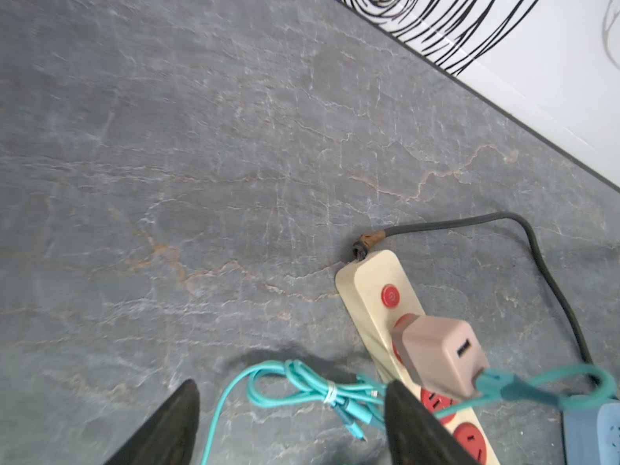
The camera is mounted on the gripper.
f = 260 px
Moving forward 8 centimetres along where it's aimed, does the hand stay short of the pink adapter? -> No.
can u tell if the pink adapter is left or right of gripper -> Right.
